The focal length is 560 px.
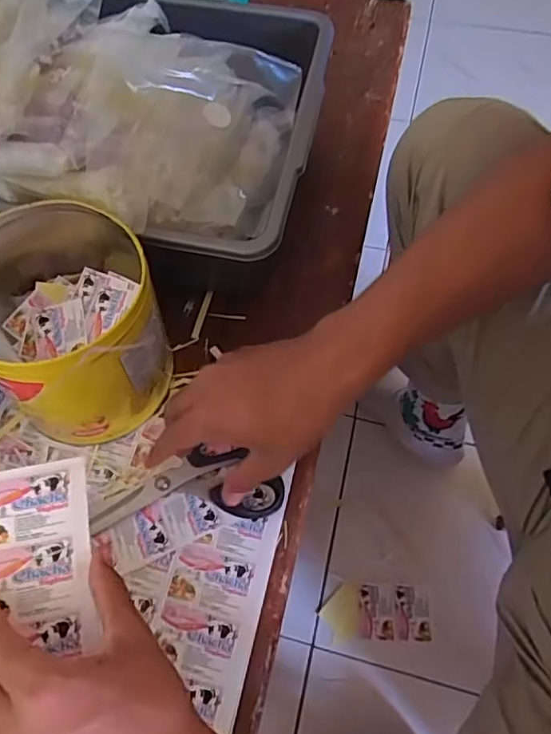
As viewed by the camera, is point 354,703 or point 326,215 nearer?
point 326,215

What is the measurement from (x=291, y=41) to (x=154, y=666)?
602 millimetres

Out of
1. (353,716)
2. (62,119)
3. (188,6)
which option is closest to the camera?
(62,119)

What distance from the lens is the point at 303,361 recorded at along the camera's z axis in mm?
370

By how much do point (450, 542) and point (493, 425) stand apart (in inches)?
11.56

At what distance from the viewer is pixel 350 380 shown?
364mm

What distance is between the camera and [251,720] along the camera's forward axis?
434 mm

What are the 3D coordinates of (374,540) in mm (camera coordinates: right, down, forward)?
(130, 229, 770)

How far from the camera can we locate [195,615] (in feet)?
1.483

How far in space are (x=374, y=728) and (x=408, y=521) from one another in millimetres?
241

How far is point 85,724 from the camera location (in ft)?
0.927

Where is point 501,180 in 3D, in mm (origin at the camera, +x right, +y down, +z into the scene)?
(153, -128, 384)

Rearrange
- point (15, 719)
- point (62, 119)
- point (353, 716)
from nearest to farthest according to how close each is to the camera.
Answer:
point (15, 719), point (62, 119), point (353, 716)

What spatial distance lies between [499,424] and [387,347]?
0.716ft

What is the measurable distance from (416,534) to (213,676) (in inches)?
16.09

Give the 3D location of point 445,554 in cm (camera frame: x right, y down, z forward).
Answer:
(21.9, 24.0, 75.4)

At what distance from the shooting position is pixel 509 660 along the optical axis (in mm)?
487

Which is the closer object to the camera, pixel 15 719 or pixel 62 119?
pixel 15 719

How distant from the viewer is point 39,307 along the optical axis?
0.472 meters

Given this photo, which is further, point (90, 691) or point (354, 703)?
point (354, 703)

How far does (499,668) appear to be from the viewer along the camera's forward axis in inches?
19.40

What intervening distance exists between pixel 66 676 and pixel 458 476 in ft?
1.967

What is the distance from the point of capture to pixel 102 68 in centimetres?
43.3
